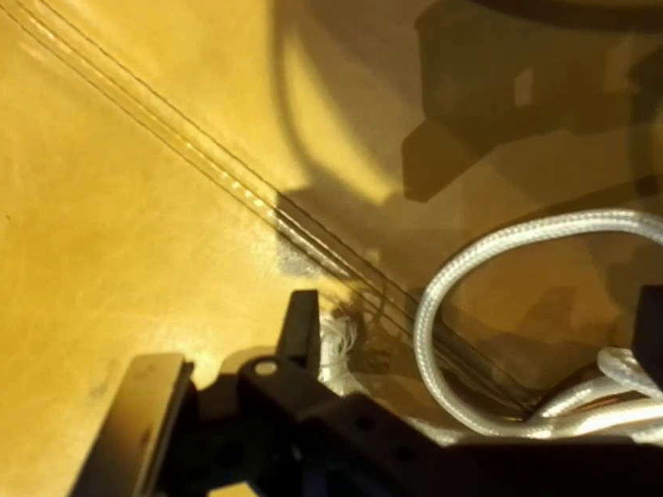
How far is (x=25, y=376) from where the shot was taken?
0.826 feet

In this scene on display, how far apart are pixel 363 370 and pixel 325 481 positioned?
4.72 inches

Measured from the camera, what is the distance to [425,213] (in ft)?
0.622

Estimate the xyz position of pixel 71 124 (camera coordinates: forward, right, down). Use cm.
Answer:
(21.3, -9.1, -4.4)

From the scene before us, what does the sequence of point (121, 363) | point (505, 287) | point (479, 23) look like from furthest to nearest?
point (121, 363) → point (505, 287) → point (479, 23)

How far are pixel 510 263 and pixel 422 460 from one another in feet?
0.383

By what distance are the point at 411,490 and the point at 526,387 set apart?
14.0 cm

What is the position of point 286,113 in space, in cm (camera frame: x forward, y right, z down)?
(19.1, -1.4, -4.4)

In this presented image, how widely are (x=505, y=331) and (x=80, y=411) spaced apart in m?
0.177

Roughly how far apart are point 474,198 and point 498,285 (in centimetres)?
3.1

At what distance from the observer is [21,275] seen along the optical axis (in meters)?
0.239

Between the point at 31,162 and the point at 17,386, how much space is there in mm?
97

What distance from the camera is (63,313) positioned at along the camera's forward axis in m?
0.240

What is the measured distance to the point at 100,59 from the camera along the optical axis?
202 mm

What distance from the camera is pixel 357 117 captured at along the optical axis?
185 millimetres

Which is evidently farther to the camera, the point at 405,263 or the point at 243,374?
the point at 405,263

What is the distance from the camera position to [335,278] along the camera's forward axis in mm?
207

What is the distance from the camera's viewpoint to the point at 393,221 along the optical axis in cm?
19.4

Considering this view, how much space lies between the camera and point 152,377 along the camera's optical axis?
0.110m

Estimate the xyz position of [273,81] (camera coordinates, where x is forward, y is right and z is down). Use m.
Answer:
(0.188, -0.018, -0.053)

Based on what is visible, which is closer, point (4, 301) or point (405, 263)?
point (405, 263)

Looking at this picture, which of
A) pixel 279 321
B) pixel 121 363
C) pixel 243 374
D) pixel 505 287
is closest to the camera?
pixel 243 374
